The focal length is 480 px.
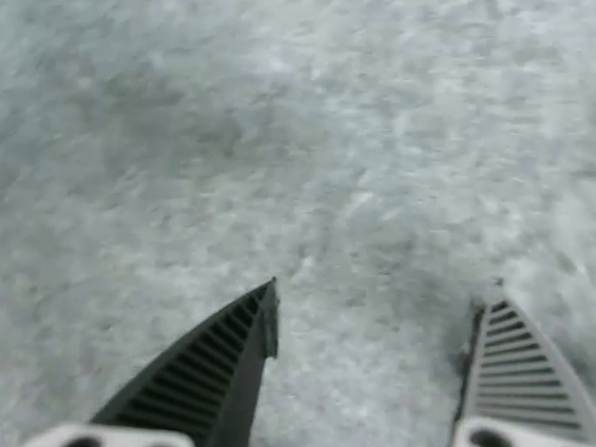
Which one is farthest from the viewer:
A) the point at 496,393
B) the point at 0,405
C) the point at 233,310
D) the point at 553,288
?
the point at 0,405

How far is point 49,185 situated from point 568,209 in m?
0.230

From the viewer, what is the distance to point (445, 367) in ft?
0.674

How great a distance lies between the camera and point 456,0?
0.206 meters

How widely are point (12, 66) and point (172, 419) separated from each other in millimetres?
207

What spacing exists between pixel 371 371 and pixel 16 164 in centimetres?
18.8

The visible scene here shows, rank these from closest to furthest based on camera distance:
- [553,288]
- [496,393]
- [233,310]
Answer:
1. [496,393]
2. [233,310]
3. [553,288]

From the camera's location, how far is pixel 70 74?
22.1 centimetres

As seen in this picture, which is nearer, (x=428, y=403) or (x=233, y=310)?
(x=233, y=310)

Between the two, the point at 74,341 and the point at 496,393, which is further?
the point at 74,341

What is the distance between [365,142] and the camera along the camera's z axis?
0.208 meters

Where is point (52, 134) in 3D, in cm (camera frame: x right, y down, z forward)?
(-11.4, -4.1, 22.1)

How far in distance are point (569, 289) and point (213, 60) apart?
18.3 centimetres

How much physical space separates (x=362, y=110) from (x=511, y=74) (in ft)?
0.211

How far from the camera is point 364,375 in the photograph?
208 mm

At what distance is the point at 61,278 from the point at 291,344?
0.361 feet

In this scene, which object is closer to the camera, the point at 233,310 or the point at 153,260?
the point at 233,310

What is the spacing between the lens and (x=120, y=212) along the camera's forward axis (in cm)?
21.8

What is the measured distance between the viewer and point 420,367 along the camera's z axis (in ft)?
0.677

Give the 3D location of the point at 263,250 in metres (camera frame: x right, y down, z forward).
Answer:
(-0.015, 0.012, 0.211)

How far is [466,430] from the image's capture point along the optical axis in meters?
0.070

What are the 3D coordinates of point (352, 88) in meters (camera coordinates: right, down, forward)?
(0.024, -0.060, 0.209)

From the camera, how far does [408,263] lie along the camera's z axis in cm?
20.6
